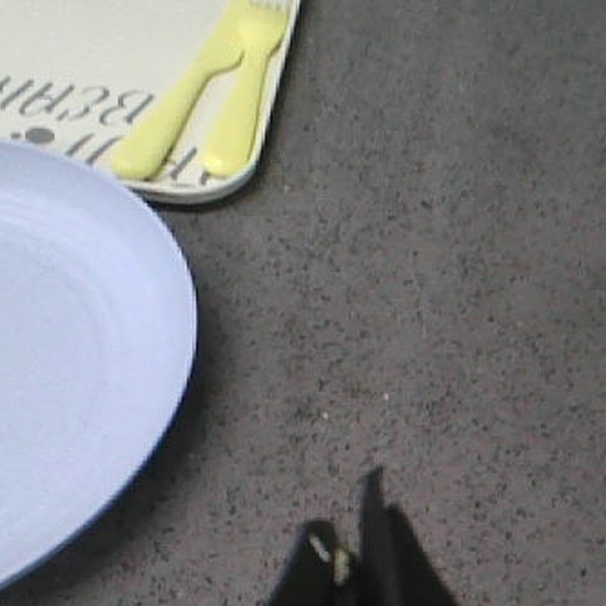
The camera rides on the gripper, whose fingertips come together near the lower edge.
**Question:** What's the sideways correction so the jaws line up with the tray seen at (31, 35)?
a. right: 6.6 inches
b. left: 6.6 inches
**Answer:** b

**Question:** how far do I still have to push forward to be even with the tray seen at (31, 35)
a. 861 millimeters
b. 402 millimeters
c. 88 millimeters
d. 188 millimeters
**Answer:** b

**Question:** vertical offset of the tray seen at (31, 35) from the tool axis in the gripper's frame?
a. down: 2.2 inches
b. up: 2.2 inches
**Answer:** b

